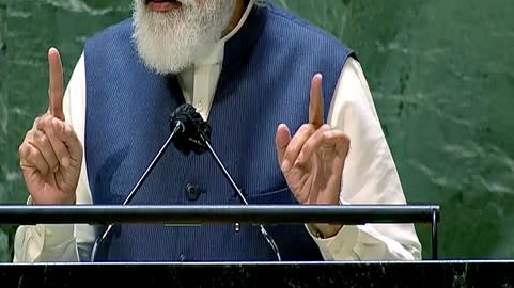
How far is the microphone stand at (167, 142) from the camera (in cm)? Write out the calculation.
Opposite edges: (182, 123), (90, 260)
Actual span parallel to the image plane ~ 35.5 cm
Span in pixels = sqrt((182 - 90)**2 + (260 - 123)**2) = 165 px
Focal length ~ 2990 px
Depth = focal length * actual span / span in pixels = 2990 * 35.5 / 165 = 643.3 cm
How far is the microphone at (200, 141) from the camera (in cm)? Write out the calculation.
Opposite edges: (170, 122), (277, 245)
Actual span parallel to the image plane ~ 35.7 cm
Span in pixels = sqrt((277 - 170)**2 + (245 - 122)**2) = 163 px
Depth = focal length * actual span / span in pixels = 2990 * 35.7 / 163 = 654.9 cm
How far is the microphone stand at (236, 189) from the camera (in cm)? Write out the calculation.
Opposite edges: (200, 133), (281, 259)
Actual span parallel to the image plane ~ 34.2 cm
Span in pixels = sqrt((281 - 200)**2 + (259 - 133)**2) = 150 px
Depth = focal length * actual span / span in pixels = 2990 * 34.2 / 150 = 681.7 cm
